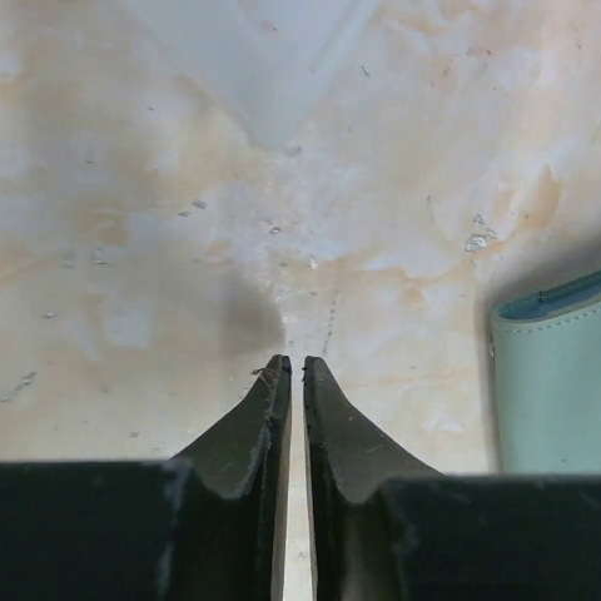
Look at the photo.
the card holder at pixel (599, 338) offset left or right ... Right by 10.0 cm.
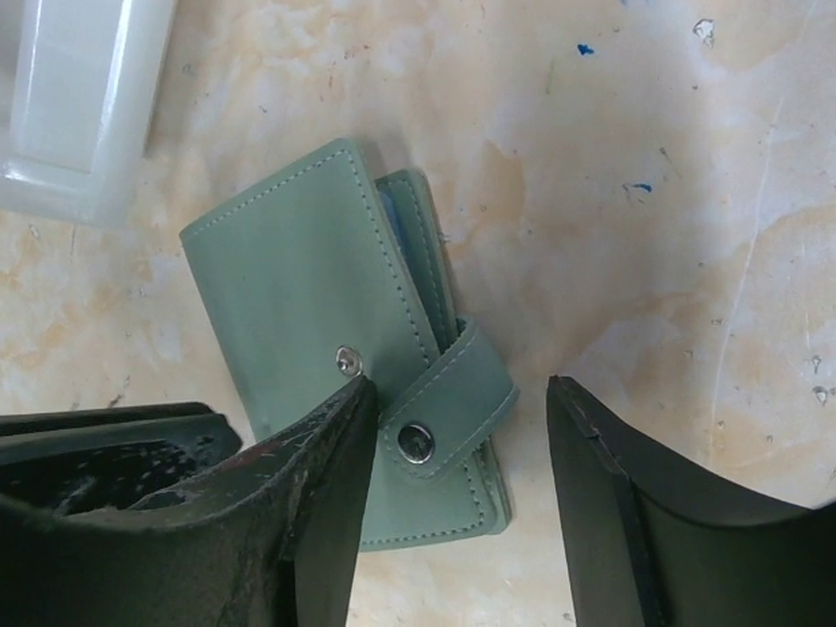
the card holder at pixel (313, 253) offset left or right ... Left by 3.9 cm.
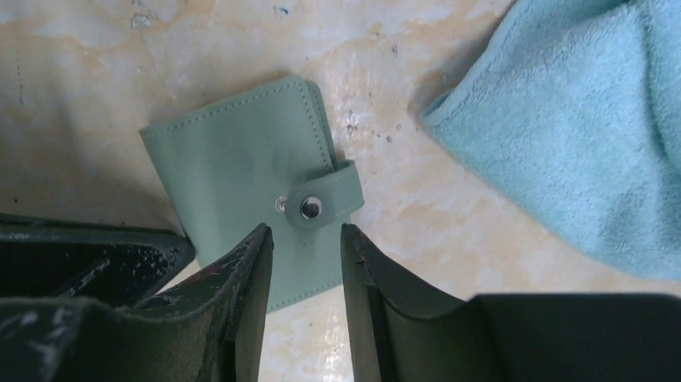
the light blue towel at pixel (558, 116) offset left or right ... Right by 12.2 cm.
